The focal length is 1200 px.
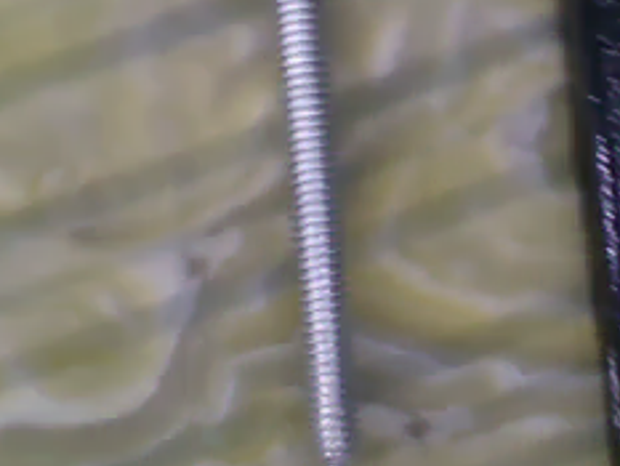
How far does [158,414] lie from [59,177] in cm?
7.5

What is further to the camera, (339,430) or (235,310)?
(235,310)

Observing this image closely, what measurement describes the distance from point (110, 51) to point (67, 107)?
0.02 m

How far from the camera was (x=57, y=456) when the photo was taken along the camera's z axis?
354mm

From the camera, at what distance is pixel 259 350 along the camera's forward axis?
355 mm

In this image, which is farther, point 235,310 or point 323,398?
point 235,310

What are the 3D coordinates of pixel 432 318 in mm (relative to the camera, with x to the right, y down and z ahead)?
(36, 25, 354)

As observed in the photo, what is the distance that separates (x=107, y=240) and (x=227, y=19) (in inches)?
2.92

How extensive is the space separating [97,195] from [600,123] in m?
0.15

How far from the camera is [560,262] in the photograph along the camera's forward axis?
13.93 inches

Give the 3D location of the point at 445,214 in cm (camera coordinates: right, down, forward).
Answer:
(4.0, -0.6, 35.6)

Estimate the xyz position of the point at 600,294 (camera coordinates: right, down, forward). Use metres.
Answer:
(0.085, 0.018, 0.345)

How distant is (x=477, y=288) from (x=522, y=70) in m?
0.07

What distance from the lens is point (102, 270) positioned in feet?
1.18

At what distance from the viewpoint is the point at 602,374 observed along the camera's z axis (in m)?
0.35

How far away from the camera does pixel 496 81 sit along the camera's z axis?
1.178 feet

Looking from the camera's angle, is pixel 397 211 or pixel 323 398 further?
pixel 397 211

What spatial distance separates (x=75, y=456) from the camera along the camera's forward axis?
1.161ft

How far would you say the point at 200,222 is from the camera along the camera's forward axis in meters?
0.36

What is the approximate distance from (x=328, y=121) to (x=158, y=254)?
0.06 metres

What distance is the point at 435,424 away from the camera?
0.35 m
